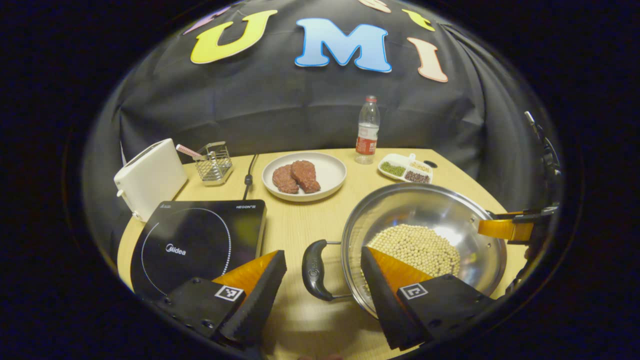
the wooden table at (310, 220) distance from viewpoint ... 30.3 centimeters
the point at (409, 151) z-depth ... 60.5 centimeters
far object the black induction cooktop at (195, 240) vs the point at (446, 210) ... the point at (446, 210)
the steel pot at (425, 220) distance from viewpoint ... 25.0 centimeters
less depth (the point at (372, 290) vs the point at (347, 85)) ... the point at (372, 290)
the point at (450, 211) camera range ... 22.6 centimeters
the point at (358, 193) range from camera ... 37.7 centimeters
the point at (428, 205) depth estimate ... 24.9 centimeters
